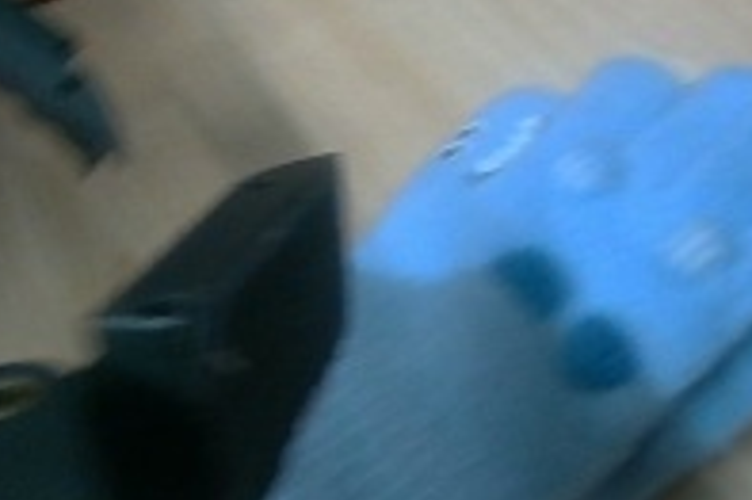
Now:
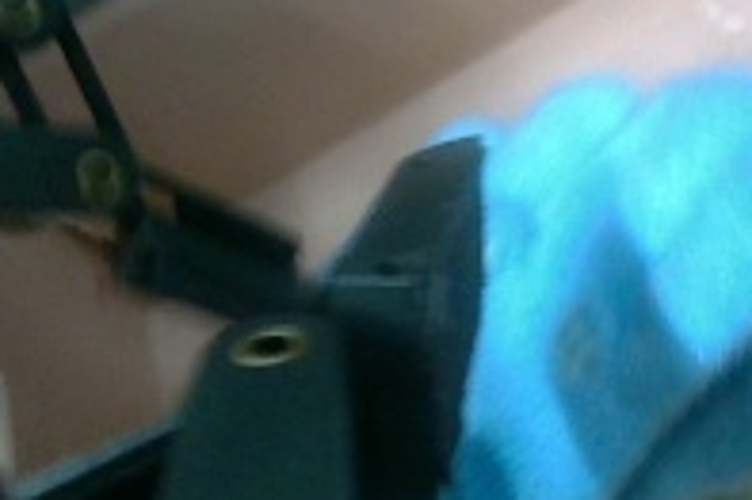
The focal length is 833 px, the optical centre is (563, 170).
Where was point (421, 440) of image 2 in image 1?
on the gripper
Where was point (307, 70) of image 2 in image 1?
out of view
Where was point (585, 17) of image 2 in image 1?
out of view
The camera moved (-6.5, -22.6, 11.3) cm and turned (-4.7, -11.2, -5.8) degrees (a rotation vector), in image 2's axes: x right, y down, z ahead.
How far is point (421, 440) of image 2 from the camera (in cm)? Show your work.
Same point in image 1: it moves with the camera, so can't triangulate
Depth by eye ≈ 7.4 cm
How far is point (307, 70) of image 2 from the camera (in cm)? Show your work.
Same point in image 1: out of view, so can't triangulate
Depth by eye ≈ 22.0 cm
